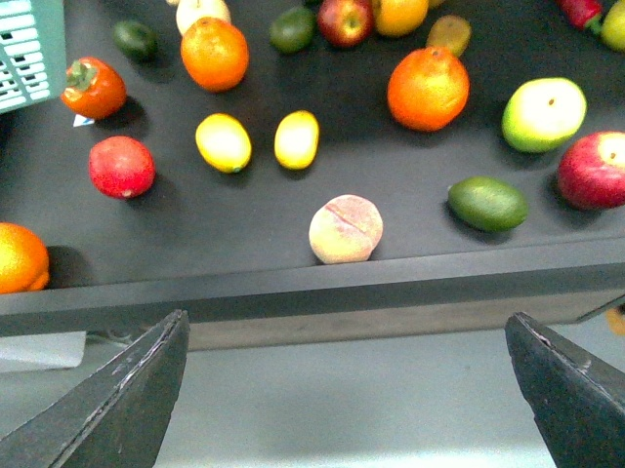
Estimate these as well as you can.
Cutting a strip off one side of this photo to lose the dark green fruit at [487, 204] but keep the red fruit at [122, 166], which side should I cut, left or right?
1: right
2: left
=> 1
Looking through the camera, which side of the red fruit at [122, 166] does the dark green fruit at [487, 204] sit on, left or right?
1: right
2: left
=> 1
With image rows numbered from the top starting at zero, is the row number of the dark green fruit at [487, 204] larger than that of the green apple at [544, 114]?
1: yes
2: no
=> 1
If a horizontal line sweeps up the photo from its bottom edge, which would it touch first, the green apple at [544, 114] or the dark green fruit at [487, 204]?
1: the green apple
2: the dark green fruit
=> 2
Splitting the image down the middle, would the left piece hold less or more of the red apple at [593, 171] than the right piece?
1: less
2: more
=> 1
